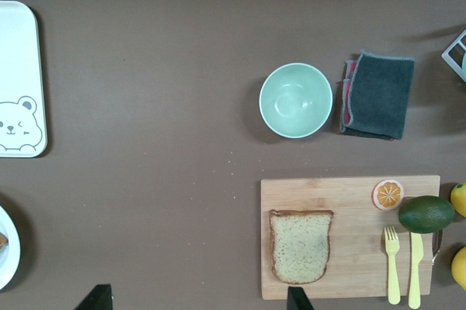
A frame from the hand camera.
(1) Is the plain speckled bread slice near (301,245) rightward of where the gripper currently is? Yes or no?
Solution: yes
(2) In the approach direction, what's the distance between the fingertips and the plain speckled bread slice near (301,245), in meters? Reply in plain English.
Solution: Approx. 0.379 m.
